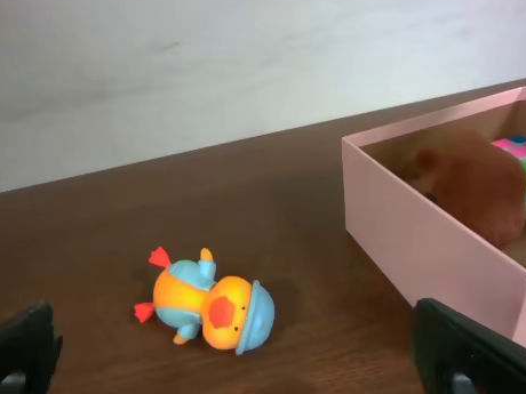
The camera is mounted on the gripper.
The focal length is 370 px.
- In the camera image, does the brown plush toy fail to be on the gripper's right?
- No.
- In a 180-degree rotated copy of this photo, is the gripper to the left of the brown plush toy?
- No.
